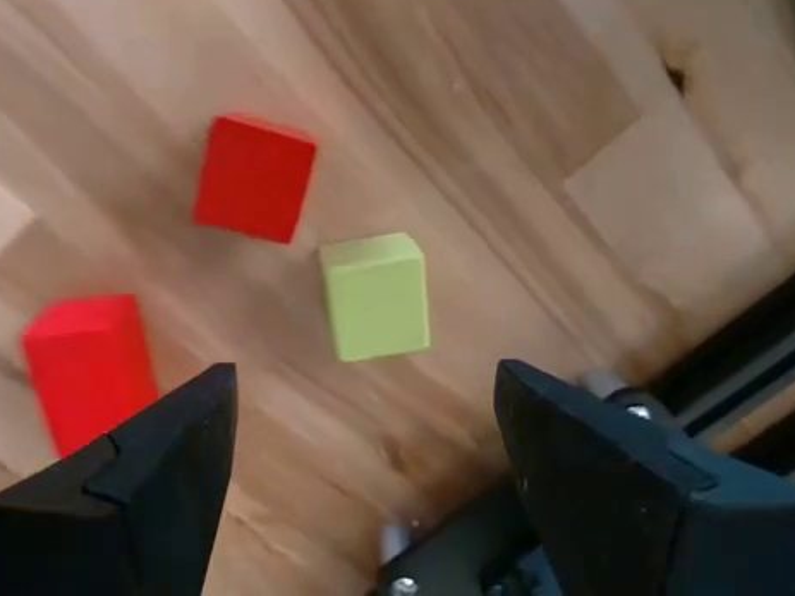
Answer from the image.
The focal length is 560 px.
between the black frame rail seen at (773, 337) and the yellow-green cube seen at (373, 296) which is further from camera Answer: The black frame rail
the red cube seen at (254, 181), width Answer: Around 2.8 centimetres
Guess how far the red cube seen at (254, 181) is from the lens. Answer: Around 14.9 centimetres
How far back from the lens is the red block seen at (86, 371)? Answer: Around 16.6 centimetres
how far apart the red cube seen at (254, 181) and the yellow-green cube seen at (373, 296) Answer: Around 4.7 centimetres
